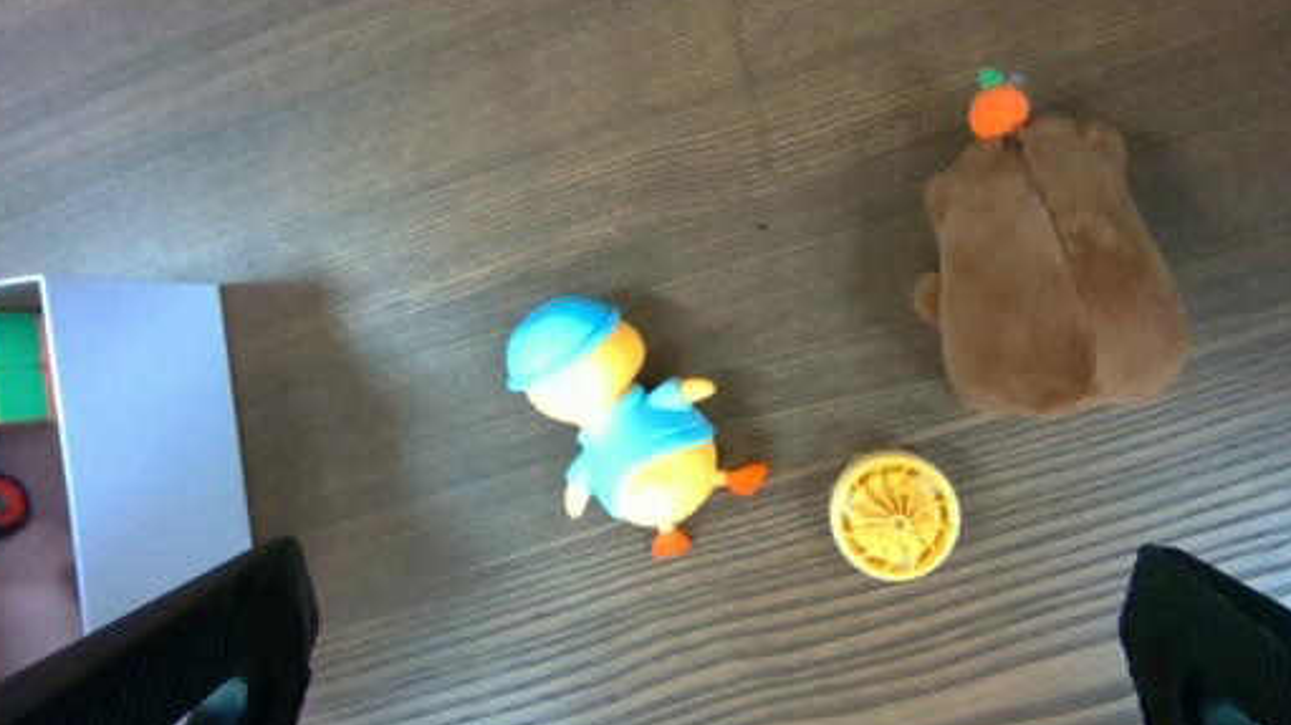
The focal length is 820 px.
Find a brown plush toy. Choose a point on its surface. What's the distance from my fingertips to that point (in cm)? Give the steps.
Where the fingertips would meet: at (723, 581), depth: about 9.5 cm
Brown plush toy: at (1049, 299), depth: about 26.7 cm
Forward = object depth - fingertip depth = 26.7 - 9.5 = 17.2 cm
Right of the fingertips: about 10.6 cm
Down from the fingertips: about -2.9 cm
Distance = sqrt(forward^2 + right^2 + down^2) = sqrt(17.2^2 + 10.6^2 + (-2.9)^2) = 20.4 cm
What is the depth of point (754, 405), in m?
0.359
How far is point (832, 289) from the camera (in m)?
0.358
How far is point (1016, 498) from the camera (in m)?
0.346
